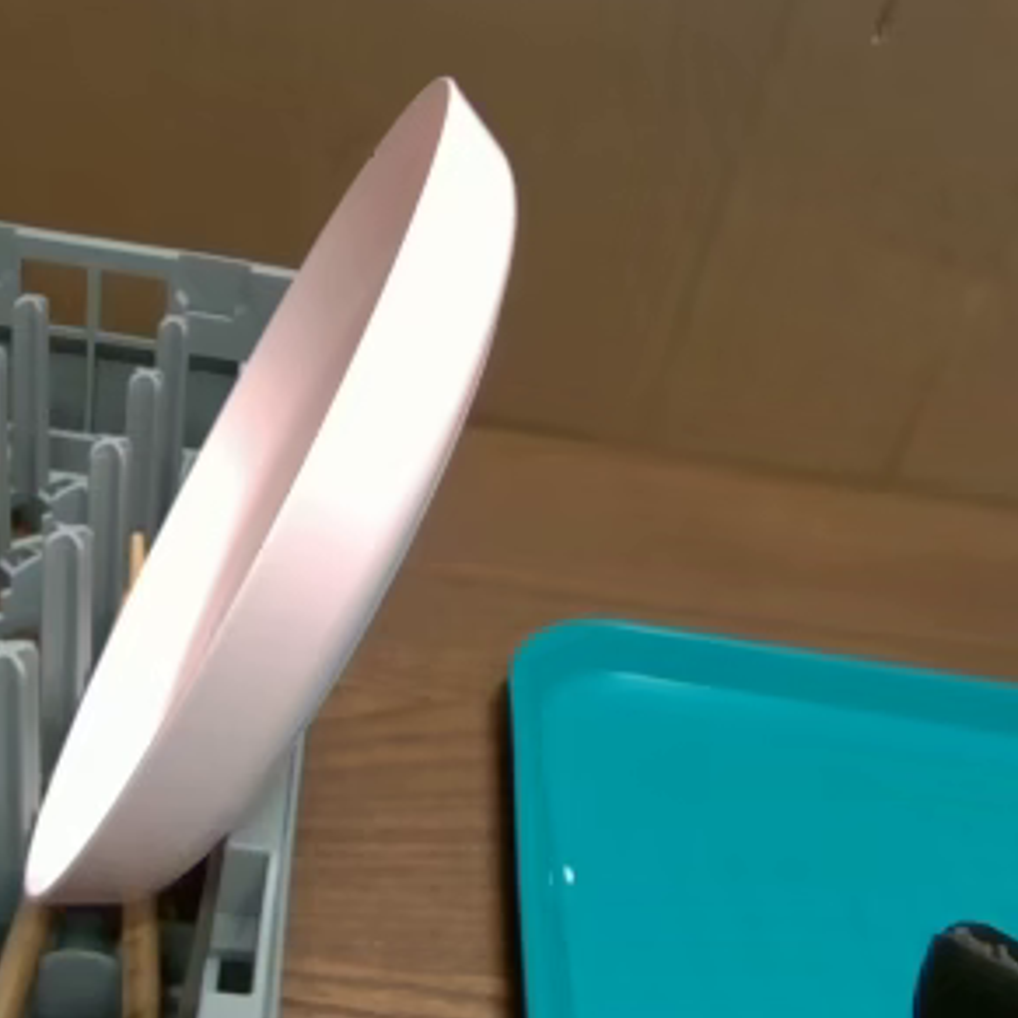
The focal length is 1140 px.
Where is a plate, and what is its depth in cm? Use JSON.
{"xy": [288, 512], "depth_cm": 15.4}
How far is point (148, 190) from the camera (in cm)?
56.3
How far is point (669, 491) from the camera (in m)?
0.586
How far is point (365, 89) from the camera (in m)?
0.533
